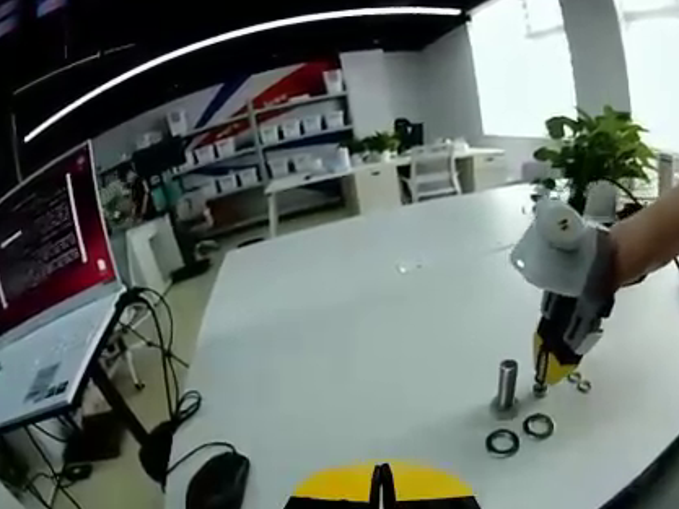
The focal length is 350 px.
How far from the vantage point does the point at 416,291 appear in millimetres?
633

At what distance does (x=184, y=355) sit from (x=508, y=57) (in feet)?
14.43

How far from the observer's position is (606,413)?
10.36 inches

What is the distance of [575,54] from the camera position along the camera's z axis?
6.903 feet

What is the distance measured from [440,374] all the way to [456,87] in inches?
201.19

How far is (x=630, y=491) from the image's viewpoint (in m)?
0.18

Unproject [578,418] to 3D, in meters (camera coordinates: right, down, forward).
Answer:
(0.257, 0.169, 0.274)

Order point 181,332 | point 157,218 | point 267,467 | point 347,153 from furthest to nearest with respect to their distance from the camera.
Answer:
1. point 157,218
2. point 347,153
3. point 181,332
4. point 267,467

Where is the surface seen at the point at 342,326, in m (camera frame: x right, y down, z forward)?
(0.005, 0.121, 0.577)

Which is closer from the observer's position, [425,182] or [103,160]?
[425,182]

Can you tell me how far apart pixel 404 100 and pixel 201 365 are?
5.69 m

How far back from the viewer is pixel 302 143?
527.7cm

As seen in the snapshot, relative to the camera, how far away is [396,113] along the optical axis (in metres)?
5.35

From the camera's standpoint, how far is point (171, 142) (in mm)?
3597

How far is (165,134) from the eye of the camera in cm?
504.0

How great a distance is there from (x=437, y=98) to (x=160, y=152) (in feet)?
13.58

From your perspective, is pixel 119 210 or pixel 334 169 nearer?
pixel 334 169

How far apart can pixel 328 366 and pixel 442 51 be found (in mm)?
5512

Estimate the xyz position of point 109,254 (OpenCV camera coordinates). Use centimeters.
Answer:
(-35.5, -1.5, 44.8)

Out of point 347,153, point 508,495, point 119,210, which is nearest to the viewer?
point 508,495

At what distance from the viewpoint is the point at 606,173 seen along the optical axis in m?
0.78

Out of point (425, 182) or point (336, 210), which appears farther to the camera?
point (336, 210)

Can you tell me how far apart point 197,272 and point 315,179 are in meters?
1.88
